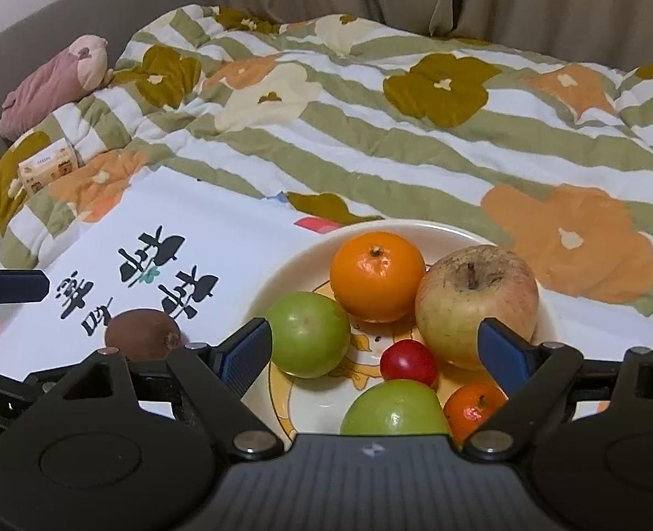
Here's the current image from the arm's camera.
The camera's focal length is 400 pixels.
The picture puts the spot at pixel (207, 233) at a depth of 359 mm.
The picture puts the apple at (475, 304) at a depth of 194 mm.
The picture puts the cream bowl at (279, 275) at a depth of 270 mm.
The picture puts the spot at pixel (524, 312) at a depth of 190 mm.
The picture puts the spot at pixel (402, 303) at a depth of 238 mm.
